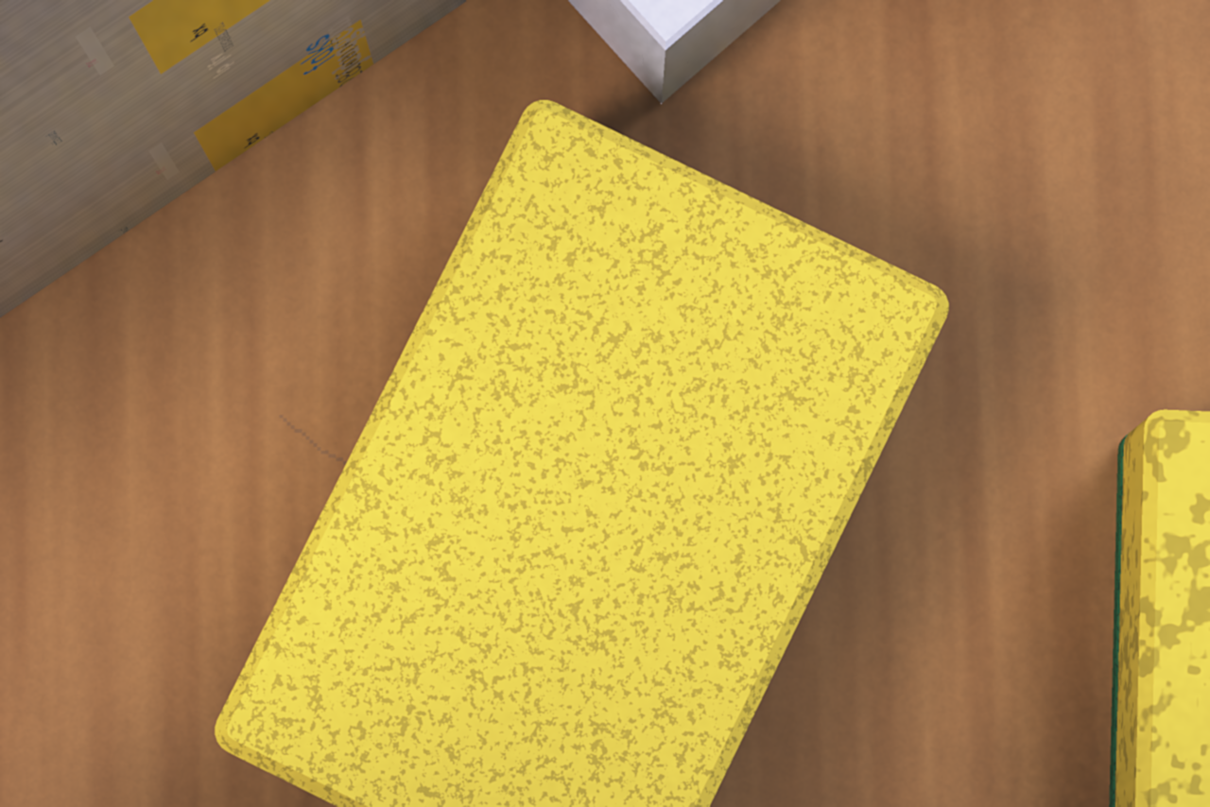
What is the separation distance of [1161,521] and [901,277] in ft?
0.177

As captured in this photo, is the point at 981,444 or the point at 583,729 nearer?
the point at 583,729

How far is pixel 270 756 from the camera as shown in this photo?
0.524 metres

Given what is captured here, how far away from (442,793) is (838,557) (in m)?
0.082

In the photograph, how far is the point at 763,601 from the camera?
1.729 ft

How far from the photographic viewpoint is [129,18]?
47.1 centimetres

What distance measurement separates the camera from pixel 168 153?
54.6 centimetres

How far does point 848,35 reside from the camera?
57.8 cm

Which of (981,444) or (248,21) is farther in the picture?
(981,444)

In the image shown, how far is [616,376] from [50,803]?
0.381 ft

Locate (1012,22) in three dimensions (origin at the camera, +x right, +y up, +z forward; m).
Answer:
(0.066, 0.062, 0.579)

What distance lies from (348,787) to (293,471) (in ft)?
0.216

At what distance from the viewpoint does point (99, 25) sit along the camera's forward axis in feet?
1.527

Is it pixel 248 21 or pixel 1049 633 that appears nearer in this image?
pixel 248 21

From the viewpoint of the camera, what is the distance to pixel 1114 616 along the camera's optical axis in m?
0.565

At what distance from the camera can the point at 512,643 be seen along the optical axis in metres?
0.526

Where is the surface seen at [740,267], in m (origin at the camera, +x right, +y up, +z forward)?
(0.020, 0.020, 0.533)

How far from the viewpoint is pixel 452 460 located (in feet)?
1.738

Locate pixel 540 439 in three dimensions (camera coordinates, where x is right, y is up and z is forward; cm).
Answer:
(-1.0, -0.5, 53.0)

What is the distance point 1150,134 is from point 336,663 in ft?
0.526

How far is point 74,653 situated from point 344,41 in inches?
4.19
